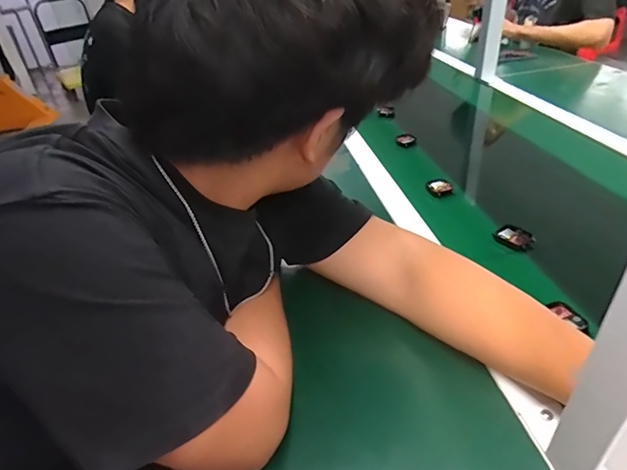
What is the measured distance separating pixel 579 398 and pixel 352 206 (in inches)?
11.77

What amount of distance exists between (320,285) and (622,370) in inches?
15.03

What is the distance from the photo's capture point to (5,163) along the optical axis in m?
0.256

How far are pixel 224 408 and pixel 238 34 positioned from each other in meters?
0.259

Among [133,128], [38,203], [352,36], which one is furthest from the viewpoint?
[133,128]

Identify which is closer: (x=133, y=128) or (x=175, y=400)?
(x=175, y=400)

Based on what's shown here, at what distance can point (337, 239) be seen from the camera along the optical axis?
1.753 ft

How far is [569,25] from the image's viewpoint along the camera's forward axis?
133.4 centimetres

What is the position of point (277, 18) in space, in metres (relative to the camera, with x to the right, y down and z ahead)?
(-0.023, -0.138, 0.267)

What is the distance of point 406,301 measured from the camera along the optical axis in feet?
1.579

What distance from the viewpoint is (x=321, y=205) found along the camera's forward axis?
491mm

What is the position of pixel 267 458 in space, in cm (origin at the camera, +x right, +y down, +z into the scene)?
(-4.0, 19.3, 36.2)

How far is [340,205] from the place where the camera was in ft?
1.686

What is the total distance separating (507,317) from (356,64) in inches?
11.52

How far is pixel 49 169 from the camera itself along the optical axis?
255 millimetres

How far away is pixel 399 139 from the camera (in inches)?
34.41

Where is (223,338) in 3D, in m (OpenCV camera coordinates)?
(-0.069, 0.079, 0.318)

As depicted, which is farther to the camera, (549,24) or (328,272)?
(549,24)

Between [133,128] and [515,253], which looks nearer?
[133,128]

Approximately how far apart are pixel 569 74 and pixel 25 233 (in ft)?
4.454

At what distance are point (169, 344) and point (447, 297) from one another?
0.972 ft

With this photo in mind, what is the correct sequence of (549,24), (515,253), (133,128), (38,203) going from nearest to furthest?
(38,203) < (133,128) < (515,253) < (549,24)

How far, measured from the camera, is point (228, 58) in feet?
0.903
